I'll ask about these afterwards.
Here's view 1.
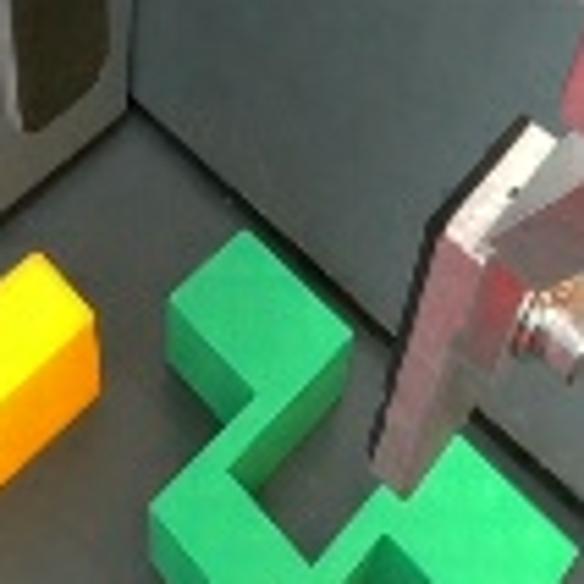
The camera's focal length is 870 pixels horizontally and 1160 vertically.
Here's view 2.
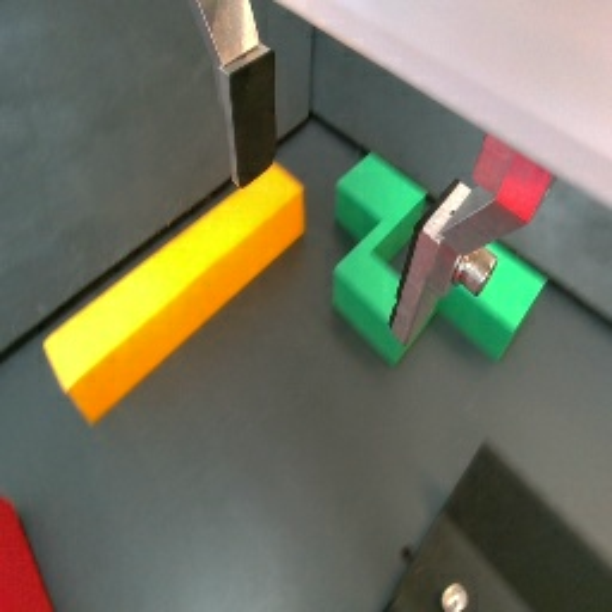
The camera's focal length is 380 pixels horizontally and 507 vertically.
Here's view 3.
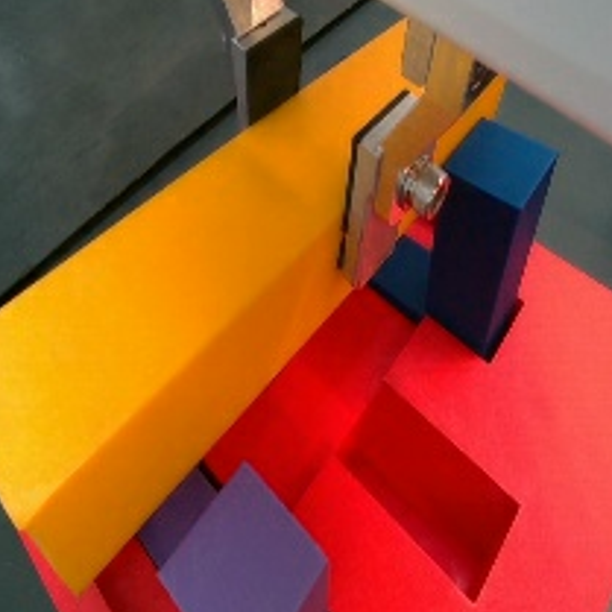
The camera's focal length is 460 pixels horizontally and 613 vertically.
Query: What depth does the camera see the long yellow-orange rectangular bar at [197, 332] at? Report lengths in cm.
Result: 10.0
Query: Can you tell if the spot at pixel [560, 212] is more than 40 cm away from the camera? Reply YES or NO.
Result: NO
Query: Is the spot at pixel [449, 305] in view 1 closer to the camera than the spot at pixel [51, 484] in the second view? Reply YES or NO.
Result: YES
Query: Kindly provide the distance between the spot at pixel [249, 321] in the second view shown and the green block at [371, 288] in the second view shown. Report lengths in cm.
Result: 9.4
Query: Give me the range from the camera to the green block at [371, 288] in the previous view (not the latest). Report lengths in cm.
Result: 26.1
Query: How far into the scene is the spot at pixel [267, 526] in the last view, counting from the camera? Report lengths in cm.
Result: 11.3
